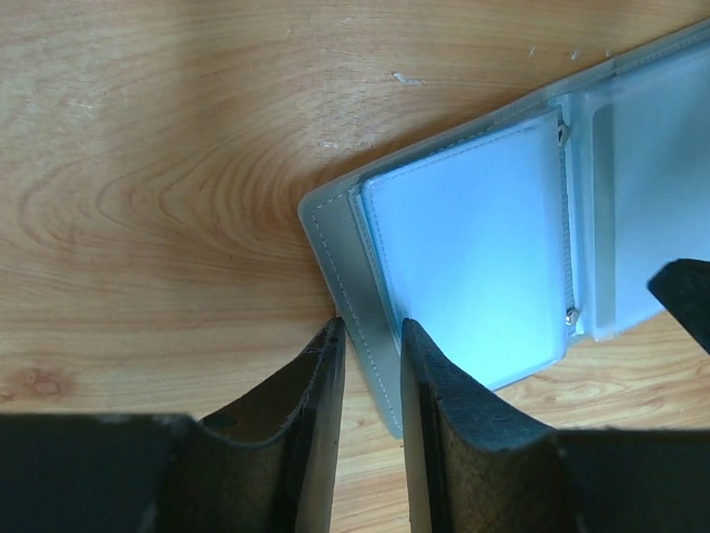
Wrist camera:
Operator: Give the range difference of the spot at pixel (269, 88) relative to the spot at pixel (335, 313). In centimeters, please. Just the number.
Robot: -3
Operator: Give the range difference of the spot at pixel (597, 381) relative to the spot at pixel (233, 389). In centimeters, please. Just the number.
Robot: 6
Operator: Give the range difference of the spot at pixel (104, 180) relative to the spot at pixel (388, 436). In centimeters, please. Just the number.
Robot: -7
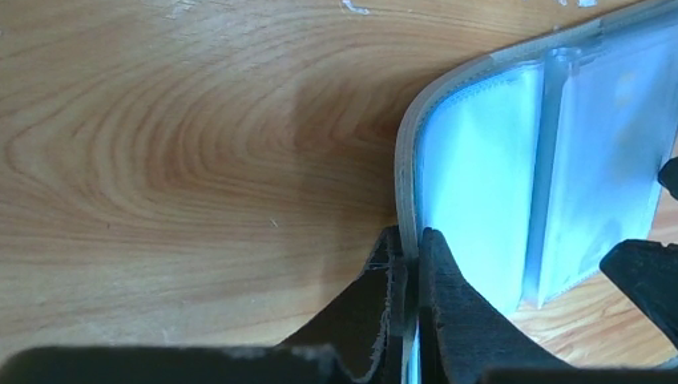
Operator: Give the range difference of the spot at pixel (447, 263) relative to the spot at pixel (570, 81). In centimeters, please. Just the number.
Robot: -4
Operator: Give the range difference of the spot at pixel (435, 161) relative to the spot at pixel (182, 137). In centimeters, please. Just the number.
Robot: 3
